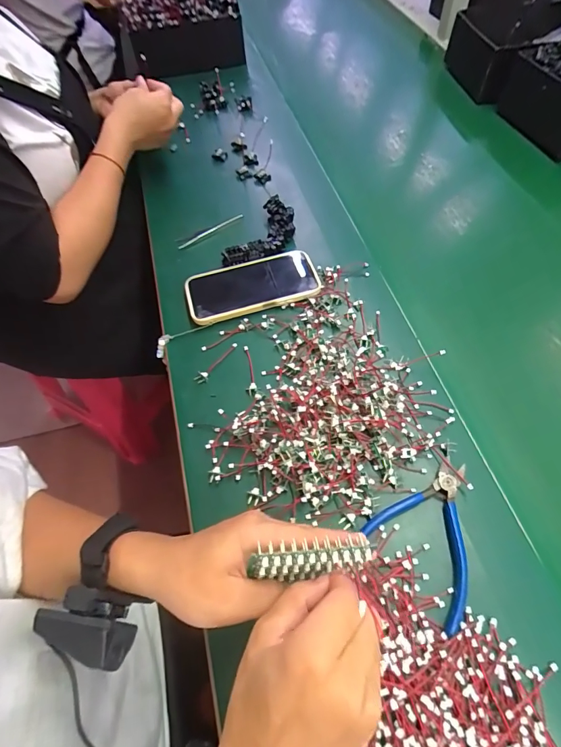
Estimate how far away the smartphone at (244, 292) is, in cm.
52.1
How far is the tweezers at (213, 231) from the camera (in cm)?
58.6
